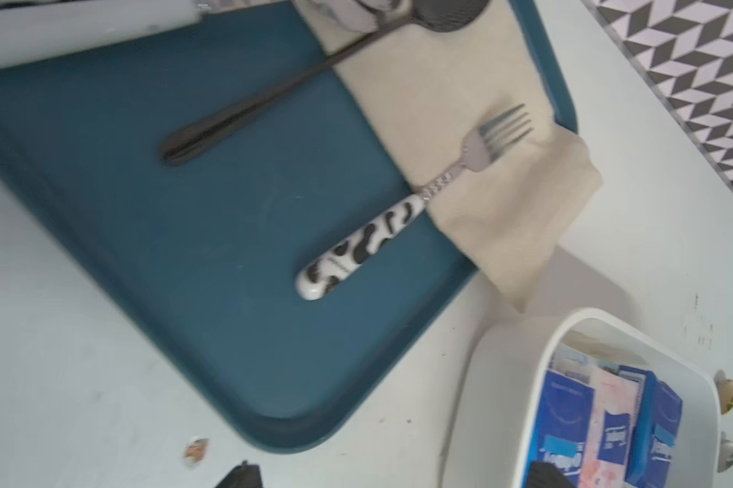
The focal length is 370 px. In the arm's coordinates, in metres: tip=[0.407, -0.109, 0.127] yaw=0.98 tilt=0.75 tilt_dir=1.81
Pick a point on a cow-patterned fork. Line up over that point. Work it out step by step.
Cow-patterned fork: pixel (485, 144)
Going straight down, the gripper lands at: (258, 378)
Gap right in the image ~ 0.137 m
Gap up in the image ~ 0.127 m
Image right, in the arm's axes = (cos(yaw), sin(yaw)) = (cos(0.98), sin(0.98)) = (0.557, 0.830)
Image up, in the arm's axes = (-sin(yaw), cos(yaw)) = (-0.830, 0.557)
Move = gap right * image right + gap up * image up = 0.137 * (0.557, 0.830) + 0.127 * (-0.830, 0.557) = (-0.029, 0.184) m
Target = tip + move = (0.407, -0.109) + (-0.029, 0.184) = (0.378, 0.075) m
Distance to move = sqrt((-0.029)**2 + 0.184**2) = 0.186 m
Lined up before moving (within 0.02 m)? 0.186 >= 0.02, so no
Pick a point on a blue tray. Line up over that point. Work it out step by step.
Blue tray: pixel (195, 241)
Going straight down, the gripper lands at: (258, 378)
Gap right in the image ~ -0.029 m
Gap up in the image ~ 0.061 m
Image right, in the arm's axes = (cos(yaw), sin(yaw)) = (cos(0.98), sin(0.98)) = (0.557, 0.830)
Image up, in the arm's axes = (-sin(yaw), cos(yaw)) = (-0.830, 0.557)
Move = gap right * image right + gap up * image up = -0.029 * (0.557, 0.830) + 0.061 * (-0.830, 0.557) = (-0.067, 0.010) m
Target = tip + move = (0.407, -0.109) + (-0.067, 0.010) = (0.340, -0.099) m
Distance to move = sqrt((-0.067)**2 + 0.010**2) = 0.068 m
Lined up before moving (within 0.02 m)? 0.068 >= 0.02, so no
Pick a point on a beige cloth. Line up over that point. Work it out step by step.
Beige cloth: pixel (427, 82)
Going straight down, the gripper lands at: (258, 378)
Gap right in the image ~ 0.092 m
Gap up in the image ~ 0.156 m
Image right, in the arm's axes = (cos(yaw), sin(yaw)) = (cos(0.98), sin(0.98)) = (0.557, 0.830)
Image up, in the arm's axes = (-sin(yaw), cos(yaw)) = (-0.830, 0.557)
Move = gap right * image right + gap up * image up = 0.092 * (0.557, 0.830) + 0.156 * (-0.830, 0.557) = (-0.078, 0.163) m
Target = tip + move = (0.407, -0.109) + (-0.078, 0.163) = (0.329, 0.054) m
Distance to move = sqrt((-0.078)**2 + 0.163**2) = 0.181 m
Lined up before moving (within 0.02 m)? 0.181 >= 0.02, so no
